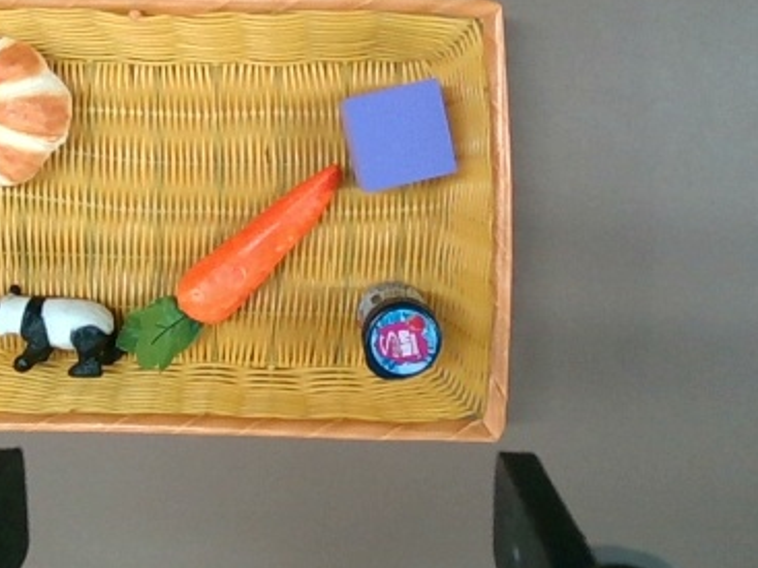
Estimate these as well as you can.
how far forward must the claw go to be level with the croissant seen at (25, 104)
approx. 36cm
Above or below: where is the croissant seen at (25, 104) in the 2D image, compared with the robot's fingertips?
above
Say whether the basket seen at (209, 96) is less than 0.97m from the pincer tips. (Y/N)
Y
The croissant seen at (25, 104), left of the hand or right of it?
left
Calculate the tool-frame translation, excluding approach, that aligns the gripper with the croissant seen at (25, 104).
left 17cm, up 9cm
